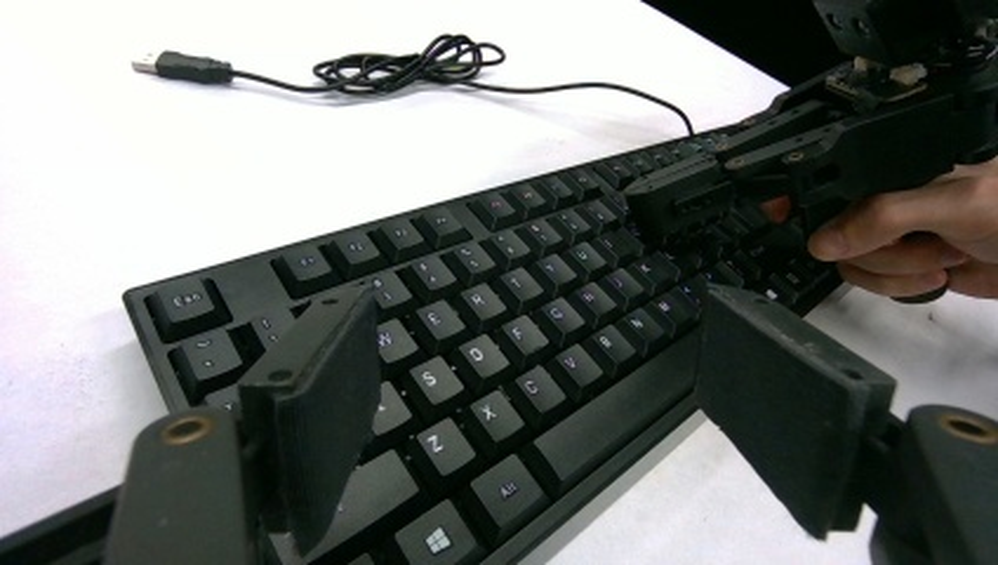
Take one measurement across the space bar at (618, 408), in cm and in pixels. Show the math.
Real size: about 1.7 cm
Opposite edges: (605, 390), (637, 434)
Size in pixels = sqrt((637 - 605)^2 + (434 - 390)^2) = 54 px
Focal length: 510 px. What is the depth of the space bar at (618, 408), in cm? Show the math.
Distance from the camera = focal length * real size / size in pixels = 510 * 1.7 / 54 = 16.1 cm
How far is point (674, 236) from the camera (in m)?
0.237
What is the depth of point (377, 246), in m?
0.190
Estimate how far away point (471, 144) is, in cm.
28.9
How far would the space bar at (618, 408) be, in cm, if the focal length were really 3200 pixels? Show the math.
Distance from the camera = focal length * real size / size in pixels = 3200 * 1.7 / 54 = 100.7 cm
